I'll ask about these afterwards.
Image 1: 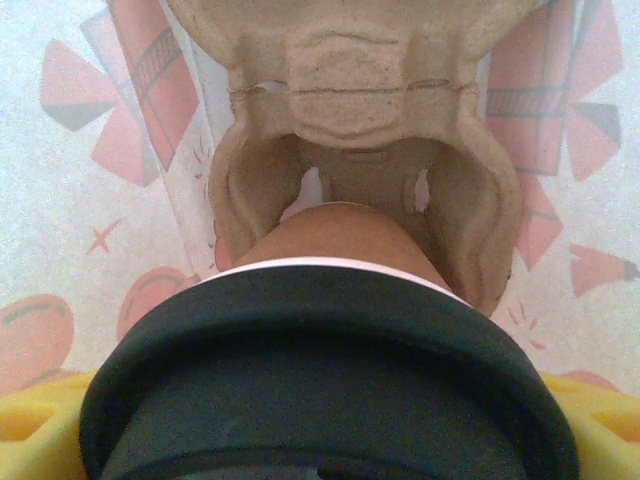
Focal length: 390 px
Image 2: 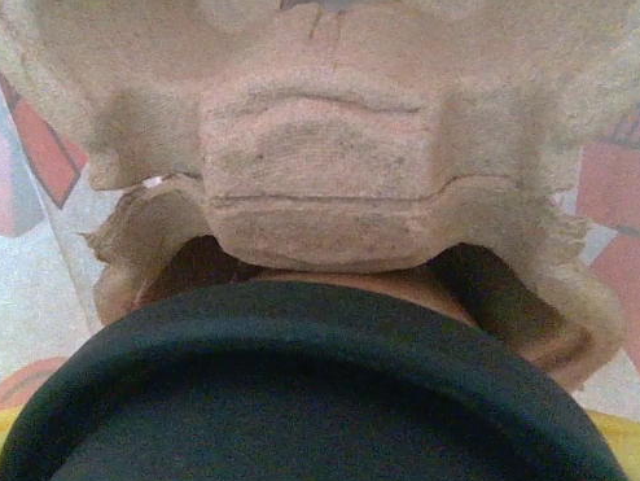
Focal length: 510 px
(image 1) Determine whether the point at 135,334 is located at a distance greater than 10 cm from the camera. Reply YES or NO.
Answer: NO
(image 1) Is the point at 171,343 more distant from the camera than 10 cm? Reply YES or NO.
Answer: NO
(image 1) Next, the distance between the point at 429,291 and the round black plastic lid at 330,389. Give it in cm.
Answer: roughly 2.6 cm
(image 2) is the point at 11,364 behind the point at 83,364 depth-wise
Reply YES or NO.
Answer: YES
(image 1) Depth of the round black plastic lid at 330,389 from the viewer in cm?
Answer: roughly 5.5 cm
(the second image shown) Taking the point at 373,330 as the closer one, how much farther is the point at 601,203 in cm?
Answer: roughly 8.2 cm
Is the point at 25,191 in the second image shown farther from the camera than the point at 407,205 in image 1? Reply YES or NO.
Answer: NO
